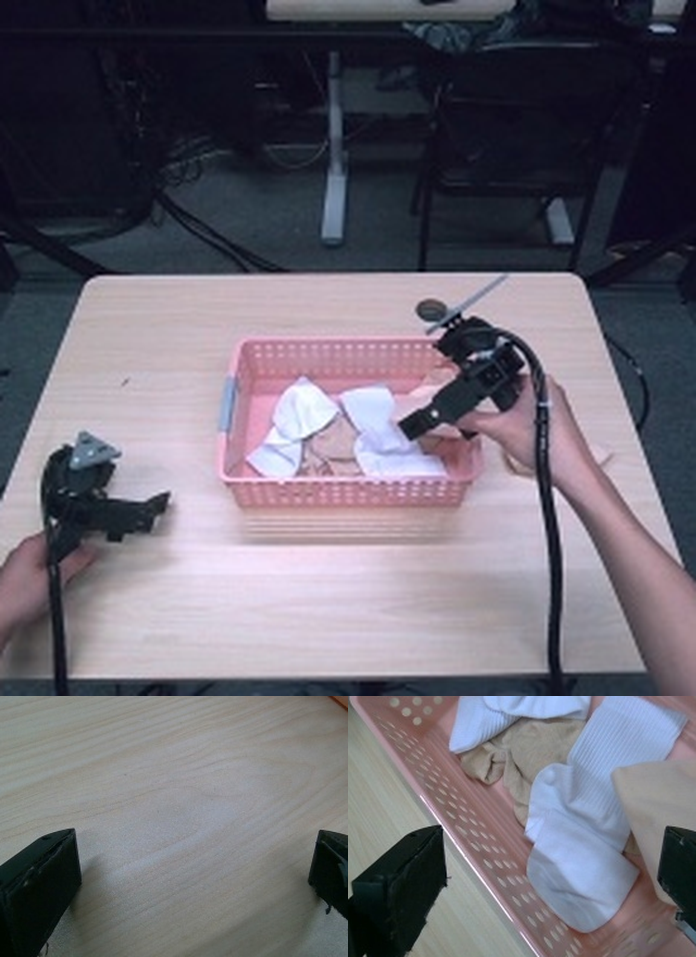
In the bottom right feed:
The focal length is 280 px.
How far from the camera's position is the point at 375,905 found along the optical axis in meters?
0.064

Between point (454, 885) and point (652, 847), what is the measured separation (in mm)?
176

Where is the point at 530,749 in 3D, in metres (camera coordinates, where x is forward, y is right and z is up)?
(0.236, 0.008, 0.066)

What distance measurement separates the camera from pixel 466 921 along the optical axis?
0.250 meters

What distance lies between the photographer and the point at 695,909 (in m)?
0.076

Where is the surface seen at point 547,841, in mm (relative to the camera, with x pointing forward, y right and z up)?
(223, 21, -12)

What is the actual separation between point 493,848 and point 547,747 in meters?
0.096

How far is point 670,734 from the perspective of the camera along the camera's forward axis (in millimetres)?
216

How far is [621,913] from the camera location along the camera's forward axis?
8.28 inches

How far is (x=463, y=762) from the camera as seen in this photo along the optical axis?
0.267 meters

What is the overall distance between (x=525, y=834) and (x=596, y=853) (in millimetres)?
60

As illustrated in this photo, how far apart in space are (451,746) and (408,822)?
9.1 centimetres

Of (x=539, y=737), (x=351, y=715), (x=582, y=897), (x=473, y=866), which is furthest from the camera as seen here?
(x=351, y=715)

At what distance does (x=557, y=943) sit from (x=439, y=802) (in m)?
0.121

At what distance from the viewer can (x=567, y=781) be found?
0.203 meters

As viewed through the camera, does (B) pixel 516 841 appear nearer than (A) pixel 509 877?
No

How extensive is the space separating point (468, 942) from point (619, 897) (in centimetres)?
13.7

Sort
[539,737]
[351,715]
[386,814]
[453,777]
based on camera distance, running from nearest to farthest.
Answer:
[539,737]
[453,777]
[386,814]
[351,715]

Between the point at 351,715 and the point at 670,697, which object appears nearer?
the point at 670,697

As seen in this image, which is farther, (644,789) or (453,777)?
(453,777)

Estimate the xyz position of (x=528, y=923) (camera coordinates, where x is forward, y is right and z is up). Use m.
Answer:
(0.159, 0.004, -0.056)

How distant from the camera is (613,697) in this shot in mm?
229

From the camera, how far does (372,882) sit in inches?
2.48
